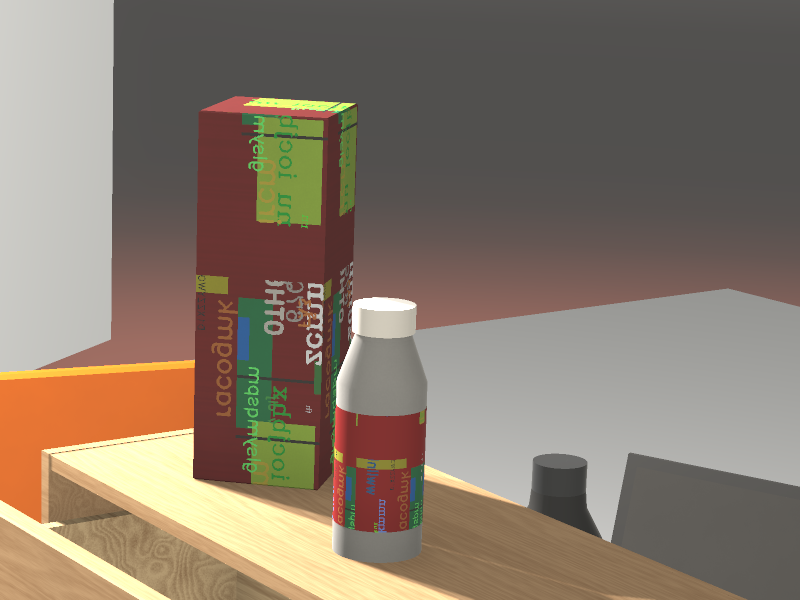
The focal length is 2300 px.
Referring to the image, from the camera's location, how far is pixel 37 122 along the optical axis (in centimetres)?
606.3

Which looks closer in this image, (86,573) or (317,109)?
(86,573)

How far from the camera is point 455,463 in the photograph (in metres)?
5.434

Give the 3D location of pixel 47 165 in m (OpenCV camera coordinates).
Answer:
(-0.939, -0.358, 6.135)

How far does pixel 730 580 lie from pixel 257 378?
0.532 m

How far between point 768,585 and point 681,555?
0.225 ft

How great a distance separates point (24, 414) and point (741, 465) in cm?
310.9

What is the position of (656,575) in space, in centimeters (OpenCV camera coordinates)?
(12.1, 13.0, 108.3)

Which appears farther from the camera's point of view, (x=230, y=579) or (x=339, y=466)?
(x=230, y=579)

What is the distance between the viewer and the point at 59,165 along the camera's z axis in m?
6.193

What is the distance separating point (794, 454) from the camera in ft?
18.414

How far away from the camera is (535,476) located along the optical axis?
1255 millimetres

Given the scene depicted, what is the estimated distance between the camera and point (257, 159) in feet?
3.838

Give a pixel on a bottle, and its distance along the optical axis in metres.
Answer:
(380, 436), 1.074 metres

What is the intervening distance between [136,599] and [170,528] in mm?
88

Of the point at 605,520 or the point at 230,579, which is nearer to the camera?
the point at 230,579

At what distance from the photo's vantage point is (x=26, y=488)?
8.813 ft

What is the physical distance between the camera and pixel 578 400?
6061 millimetres
